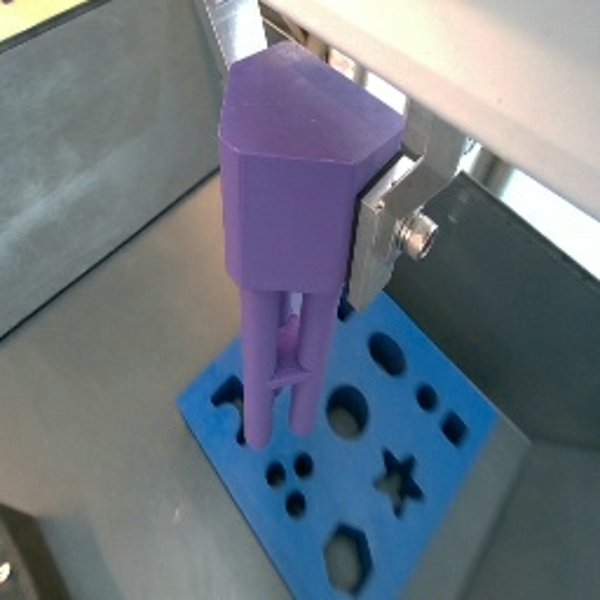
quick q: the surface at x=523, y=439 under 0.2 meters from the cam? no
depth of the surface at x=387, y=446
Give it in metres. 0.346 meters
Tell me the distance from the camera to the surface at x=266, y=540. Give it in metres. 0.310 meters
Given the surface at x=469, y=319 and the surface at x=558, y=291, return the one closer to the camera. the surface at x=558, y=291
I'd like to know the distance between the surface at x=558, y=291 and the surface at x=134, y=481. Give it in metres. 0.436 meters
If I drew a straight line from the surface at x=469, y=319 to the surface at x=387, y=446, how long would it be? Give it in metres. 0.153 meters
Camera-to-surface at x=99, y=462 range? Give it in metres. 0.378 meters
